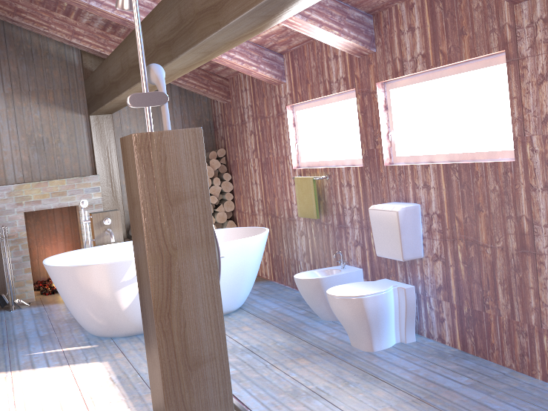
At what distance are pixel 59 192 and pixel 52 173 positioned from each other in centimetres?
30

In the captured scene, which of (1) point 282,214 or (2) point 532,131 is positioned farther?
(1) point 282,214

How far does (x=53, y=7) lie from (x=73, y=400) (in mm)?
4166

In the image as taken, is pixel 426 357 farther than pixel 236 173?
No

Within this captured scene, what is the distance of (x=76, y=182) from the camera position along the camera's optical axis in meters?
7.25

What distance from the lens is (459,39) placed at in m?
3.78

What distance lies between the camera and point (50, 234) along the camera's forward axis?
8473mm

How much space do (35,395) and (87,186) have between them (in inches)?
140

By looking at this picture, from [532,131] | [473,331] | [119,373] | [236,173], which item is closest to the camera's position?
[532,131]

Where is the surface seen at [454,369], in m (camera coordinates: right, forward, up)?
(1.03, 3.85, -0.94)

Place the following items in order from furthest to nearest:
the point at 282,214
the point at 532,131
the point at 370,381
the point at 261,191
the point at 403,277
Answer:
the point at 261,191
the point at 282,214
the point at 403,277
the point at 370,381
the point at 532,131

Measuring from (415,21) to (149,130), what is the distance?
7.35 feet

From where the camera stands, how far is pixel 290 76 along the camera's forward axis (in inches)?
232

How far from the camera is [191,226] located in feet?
7.75

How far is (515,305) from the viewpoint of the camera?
145 inches

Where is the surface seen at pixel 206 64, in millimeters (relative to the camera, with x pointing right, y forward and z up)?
(-725, 7004, 1519)

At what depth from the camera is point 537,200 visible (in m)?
3.42

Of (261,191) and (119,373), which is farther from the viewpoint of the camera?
(261,191)

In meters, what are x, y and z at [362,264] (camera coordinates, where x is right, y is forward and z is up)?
(0.69, 5.15, -0.45)

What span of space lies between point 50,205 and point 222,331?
527 cm

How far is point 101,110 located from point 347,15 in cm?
342

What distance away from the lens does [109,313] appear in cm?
509

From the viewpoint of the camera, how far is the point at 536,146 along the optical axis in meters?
3.37
